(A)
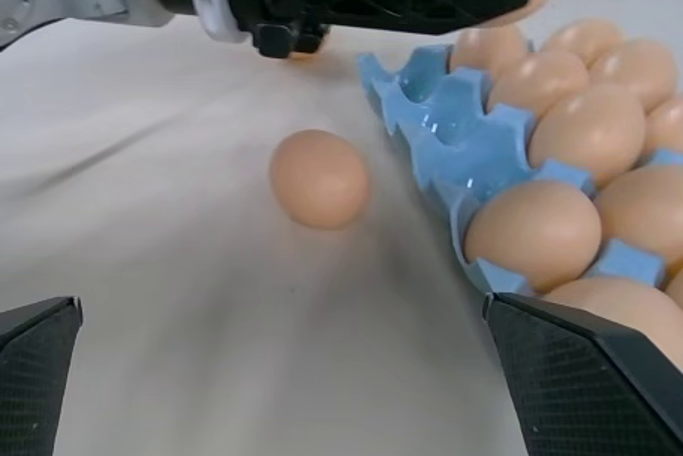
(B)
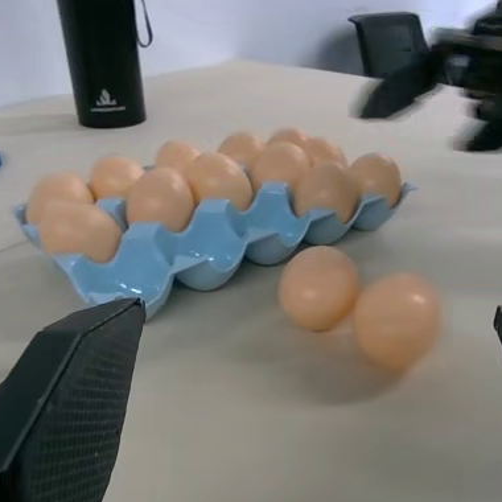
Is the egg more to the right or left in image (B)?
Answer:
left
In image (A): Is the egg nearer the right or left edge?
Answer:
right
